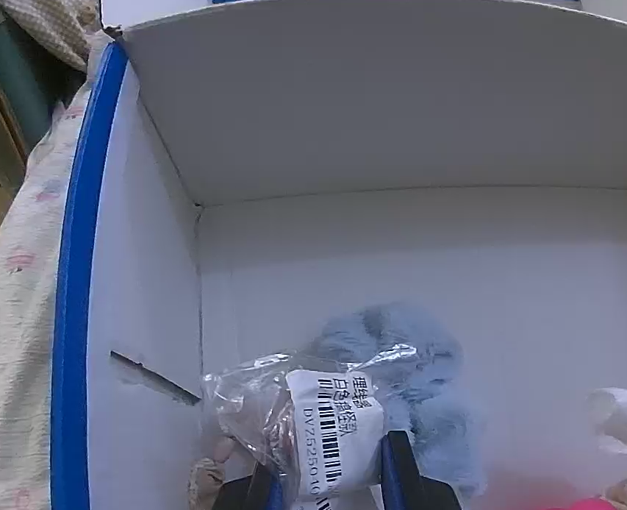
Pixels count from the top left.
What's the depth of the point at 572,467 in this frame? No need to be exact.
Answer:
175 millimetres
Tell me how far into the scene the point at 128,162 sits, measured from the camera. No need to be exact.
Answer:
149 millimetres
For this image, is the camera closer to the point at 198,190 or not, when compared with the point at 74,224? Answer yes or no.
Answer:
No
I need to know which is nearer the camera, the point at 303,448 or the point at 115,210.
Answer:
The point at 303,448
